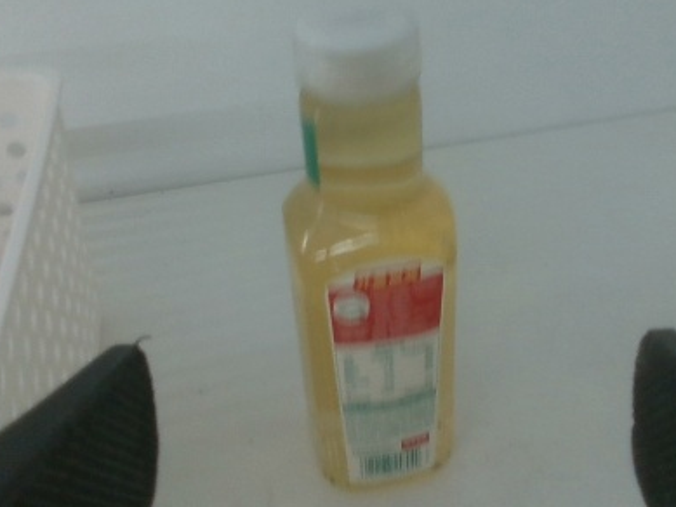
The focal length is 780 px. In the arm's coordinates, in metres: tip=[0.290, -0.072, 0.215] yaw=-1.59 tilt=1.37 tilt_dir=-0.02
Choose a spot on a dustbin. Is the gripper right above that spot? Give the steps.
Dustbin: pixel (39, 264)
Spot straight below the gripper: below the picture
Error right in the picture ≈ -0.122 m
Error up in the picture ≈ 0.141 m
Picture right, in the arm's axes = (cos(yaw), sin(yaw)) = (cos(-1.59), sin(-1.59)) = (-0.019, -1.000)
Picture up, in the arm's axes = (-sin(yaw), cos(yaw)) = (1.000, -0.019)
Move = error right × picture right + error up × picture up = -0.122 × (-0.019, -1.000) + 0.141 × (1.000, -0.019) = (0.143, 0.119) m
Goal = tip + move = (0.290, -0.072) + (0.143, 0.119) = (0.433, 0.047) m
Distance to move = √(0.143² + 0.119²) = 0.186 m
Lined up (within 0.02 m)? 0.186 ≥ 0.02, so no
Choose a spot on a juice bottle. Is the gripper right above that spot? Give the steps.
Juice bottle: pixel (367, 299)
Spot straight below the gripper: below the picture
Error right in the picture ≈ -0.005 m
Error up in the picture ≈ 0.124 m
Picture right, in the arm's axes = (cos(yaw), sin(yaw)) = (cos(-1.59), sin(-1.59)) = (-0.019, -1.000)
Picture up, in the arm's axes = (-sin(yaw), cos(yaw)) = (1.000, -0.019)
Move = error right × picture right + error up × picture up = -0.005 × (-0.019, -1.000) + 0.124 × (1.000, -0.019) = (0.124, 0.003) m
Goal = tip + move = (0.290, -0.072) + (0.124, 0.003) = (0.414, -0.069) m
Distance to move = √(0.124² + 0.003²) = 0.124 m
Lined up (within 0.02 m)? 0.124 ≥ 0.02, so no
